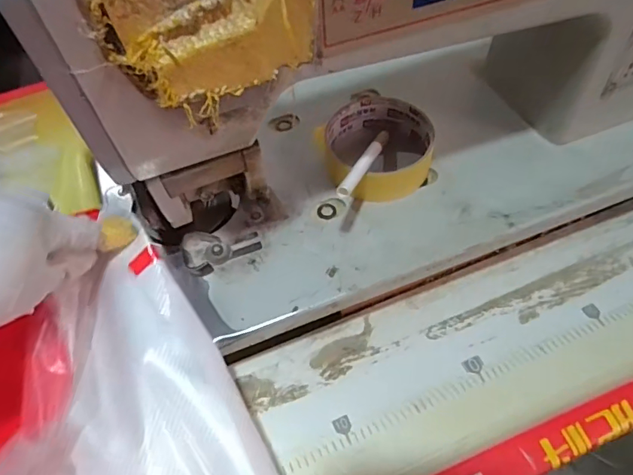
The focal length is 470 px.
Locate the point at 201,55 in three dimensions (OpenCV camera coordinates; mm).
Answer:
(-48, -75, 194)

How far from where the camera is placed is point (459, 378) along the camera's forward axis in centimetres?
32.5

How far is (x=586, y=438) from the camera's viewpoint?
11.65 inches

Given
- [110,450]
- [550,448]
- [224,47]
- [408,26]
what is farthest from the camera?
[550,448]

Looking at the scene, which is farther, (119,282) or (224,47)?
(119,282)

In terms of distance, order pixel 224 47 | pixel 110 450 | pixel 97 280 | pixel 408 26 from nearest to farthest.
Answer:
pixel 224 47 → pixel 408 26 → pixel 110 450 → pixel 97 280

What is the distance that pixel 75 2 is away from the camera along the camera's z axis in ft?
0.57

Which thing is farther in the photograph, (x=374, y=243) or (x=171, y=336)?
(x=374, y=243)

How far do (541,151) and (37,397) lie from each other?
0.38 m

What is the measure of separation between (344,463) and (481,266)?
0.18 meters

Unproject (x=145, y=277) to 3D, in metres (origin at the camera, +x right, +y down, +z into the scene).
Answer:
(-0.116, 0.027, 0.317)

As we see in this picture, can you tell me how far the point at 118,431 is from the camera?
0.27m

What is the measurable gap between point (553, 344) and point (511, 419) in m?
0.07

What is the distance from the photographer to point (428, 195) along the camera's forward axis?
345mm

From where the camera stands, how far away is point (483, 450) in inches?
11.67

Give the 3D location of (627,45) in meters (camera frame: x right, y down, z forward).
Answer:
(0.201, -0.124, 0.303)

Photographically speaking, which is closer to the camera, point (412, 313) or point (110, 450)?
point (110, 450)

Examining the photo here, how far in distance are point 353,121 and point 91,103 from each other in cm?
21.7

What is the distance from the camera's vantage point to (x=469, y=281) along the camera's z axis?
365 millimetres

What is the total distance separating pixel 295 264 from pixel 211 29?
0.552 ft

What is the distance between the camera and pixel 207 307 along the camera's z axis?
30.6 centimetres

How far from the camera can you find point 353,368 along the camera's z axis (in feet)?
1.09

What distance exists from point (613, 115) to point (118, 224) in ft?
1.23
